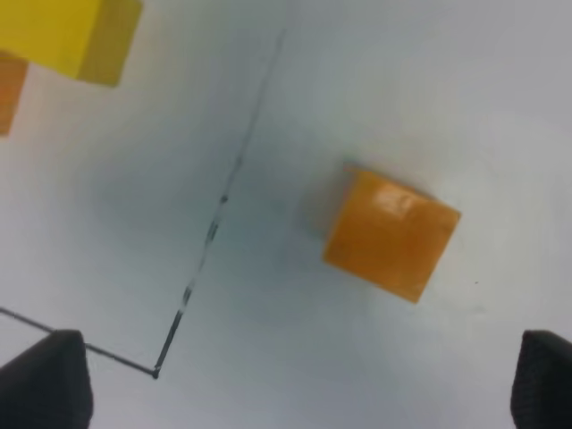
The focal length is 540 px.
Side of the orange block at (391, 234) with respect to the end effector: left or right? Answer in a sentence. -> Compared with the jaws, the orange block at (391, 234) is off to the right.
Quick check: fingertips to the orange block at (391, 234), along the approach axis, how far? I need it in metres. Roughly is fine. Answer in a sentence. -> Measured along the approach axis, the fingertips are short of the orange block at (391, 234) by 0.08 m.
